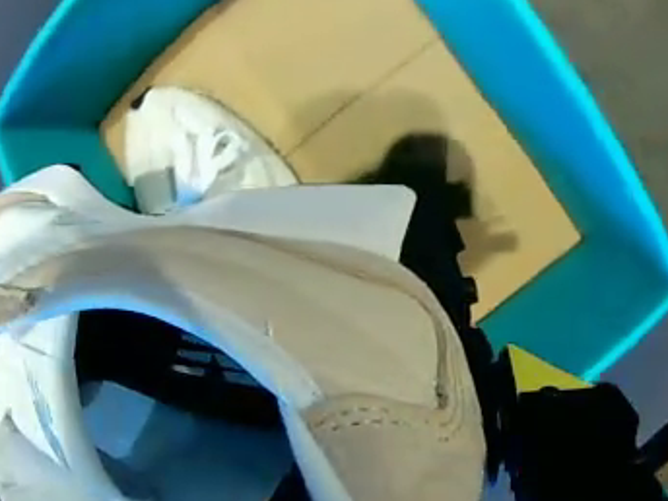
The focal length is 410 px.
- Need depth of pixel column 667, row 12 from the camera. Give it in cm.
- approximately 81.9 centimetres
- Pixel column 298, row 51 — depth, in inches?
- approximately 11.5 inches
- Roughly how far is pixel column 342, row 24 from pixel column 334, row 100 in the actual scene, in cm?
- approximately 6.0 centimetres
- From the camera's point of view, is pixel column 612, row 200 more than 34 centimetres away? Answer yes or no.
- no
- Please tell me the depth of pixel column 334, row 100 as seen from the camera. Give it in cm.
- approximately 30.0 centimetres
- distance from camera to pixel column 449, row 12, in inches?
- approximately 9.0 inches
